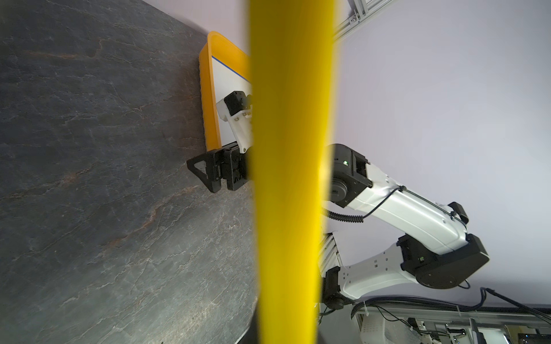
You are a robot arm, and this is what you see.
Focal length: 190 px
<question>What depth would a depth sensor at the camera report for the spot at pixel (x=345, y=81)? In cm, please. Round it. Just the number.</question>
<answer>78</answer>
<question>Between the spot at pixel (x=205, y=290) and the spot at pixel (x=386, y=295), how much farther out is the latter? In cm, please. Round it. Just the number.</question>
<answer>41</answer>
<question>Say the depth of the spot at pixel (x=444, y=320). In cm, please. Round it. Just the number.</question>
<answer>68</answer>
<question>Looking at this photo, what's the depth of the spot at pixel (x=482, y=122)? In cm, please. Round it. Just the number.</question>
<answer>60</answer>
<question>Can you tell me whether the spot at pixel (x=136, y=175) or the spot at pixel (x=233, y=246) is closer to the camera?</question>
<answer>spot at pixel (x=136, y=175)</answer>
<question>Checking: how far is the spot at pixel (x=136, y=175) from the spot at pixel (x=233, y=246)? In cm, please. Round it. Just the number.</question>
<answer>23</answer>
